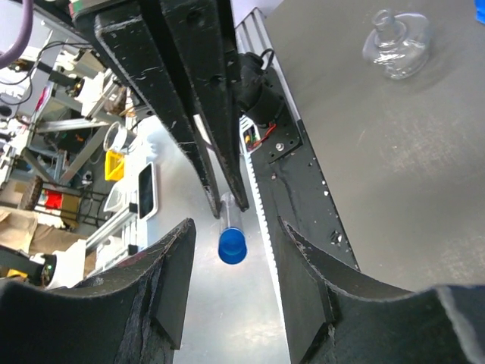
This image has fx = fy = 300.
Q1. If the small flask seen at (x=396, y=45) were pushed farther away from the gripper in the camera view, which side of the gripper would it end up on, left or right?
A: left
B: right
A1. B

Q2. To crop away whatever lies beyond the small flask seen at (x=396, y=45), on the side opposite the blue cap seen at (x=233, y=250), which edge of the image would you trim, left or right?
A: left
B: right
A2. B

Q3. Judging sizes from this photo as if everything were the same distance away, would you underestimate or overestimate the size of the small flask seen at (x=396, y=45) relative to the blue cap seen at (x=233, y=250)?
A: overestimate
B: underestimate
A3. B

